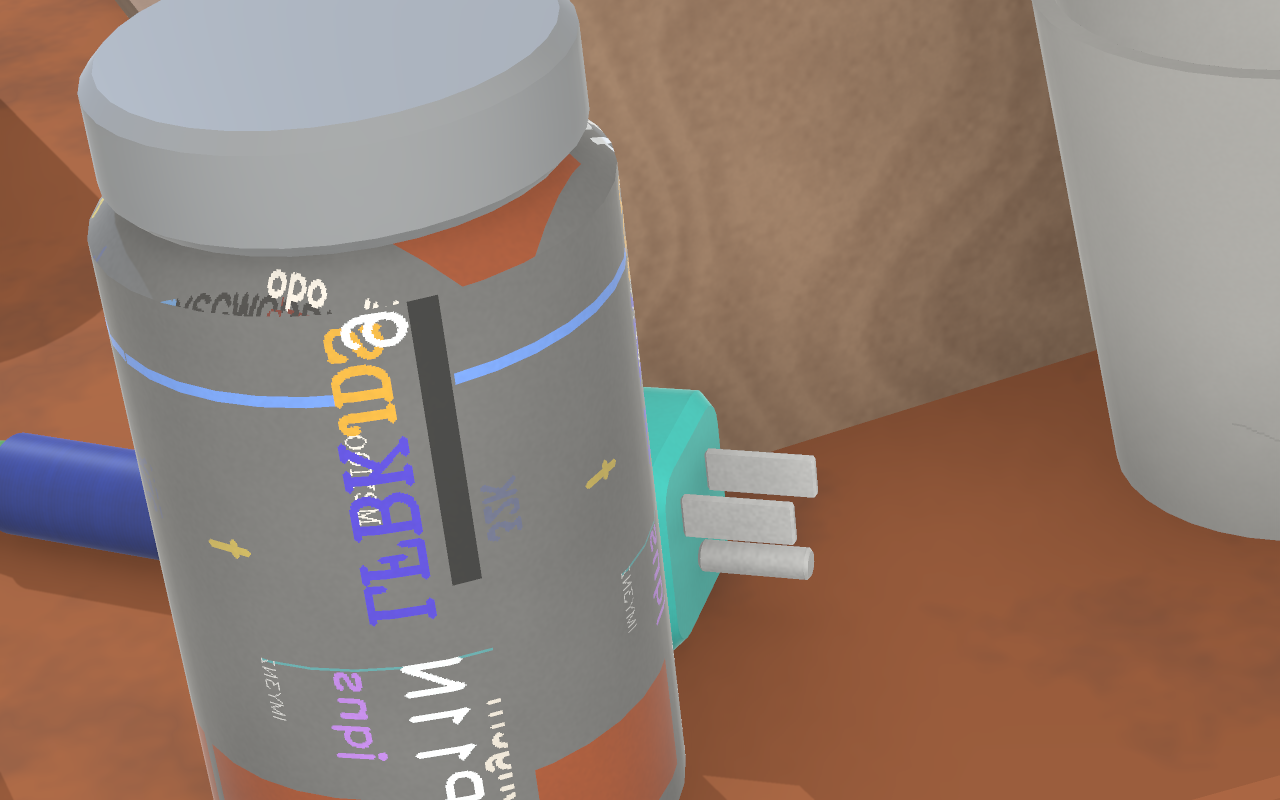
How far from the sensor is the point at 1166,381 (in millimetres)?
396

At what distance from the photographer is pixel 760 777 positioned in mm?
366

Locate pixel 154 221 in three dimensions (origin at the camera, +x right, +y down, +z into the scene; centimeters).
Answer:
(-5.3, -2.0, 29.6)

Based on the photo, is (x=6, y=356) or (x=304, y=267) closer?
(x=304, y=267)

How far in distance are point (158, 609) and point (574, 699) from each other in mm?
114

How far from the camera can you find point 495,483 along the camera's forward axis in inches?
12.06

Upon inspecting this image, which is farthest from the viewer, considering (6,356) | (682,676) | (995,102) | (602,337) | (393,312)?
(6,356)

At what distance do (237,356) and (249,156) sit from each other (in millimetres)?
24

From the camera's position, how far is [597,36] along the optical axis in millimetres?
395

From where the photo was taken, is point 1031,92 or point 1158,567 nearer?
point 1158,567

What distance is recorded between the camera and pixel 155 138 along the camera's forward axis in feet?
0.952

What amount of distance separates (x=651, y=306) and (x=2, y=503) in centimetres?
10.9

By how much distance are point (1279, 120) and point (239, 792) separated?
6.37 inches

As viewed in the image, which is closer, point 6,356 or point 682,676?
point 682,676

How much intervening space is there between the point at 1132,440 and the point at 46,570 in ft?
0.567

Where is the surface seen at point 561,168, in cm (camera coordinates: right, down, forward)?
(-0.9, -2.6, 30.7)

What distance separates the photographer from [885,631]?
0.393 meters

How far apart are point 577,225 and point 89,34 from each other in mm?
362

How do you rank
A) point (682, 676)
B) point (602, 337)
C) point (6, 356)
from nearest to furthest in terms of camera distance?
point (602, 337) < point (682, 676) < point (6, 356)

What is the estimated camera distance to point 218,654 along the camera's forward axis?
32.4 cm

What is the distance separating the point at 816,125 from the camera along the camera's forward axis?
417mm

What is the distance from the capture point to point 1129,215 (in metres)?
0.382

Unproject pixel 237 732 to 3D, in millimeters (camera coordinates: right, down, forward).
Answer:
(-49, 41, 330)
